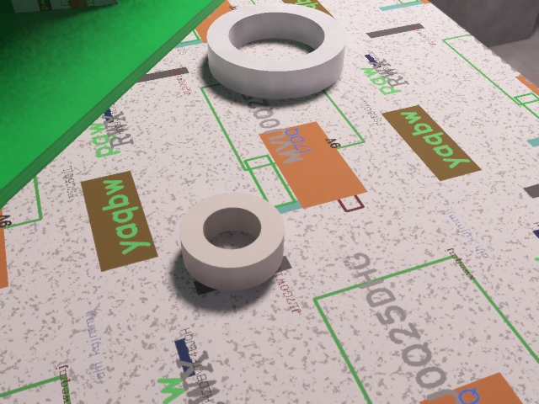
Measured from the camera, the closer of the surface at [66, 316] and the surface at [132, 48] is the surface at [66, 316].
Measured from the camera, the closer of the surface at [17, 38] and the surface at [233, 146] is the surface at [233, 146].
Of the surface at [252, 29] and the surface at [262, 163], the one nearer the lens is the surface at [262, 163].
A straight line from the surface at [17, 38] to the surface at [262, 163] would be 24.9 centimeters long.
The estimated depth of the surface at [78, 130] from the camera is 41.9 centimeters.
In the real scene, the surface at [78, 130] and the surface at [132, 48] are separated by 10.2 centimeters, point to point.
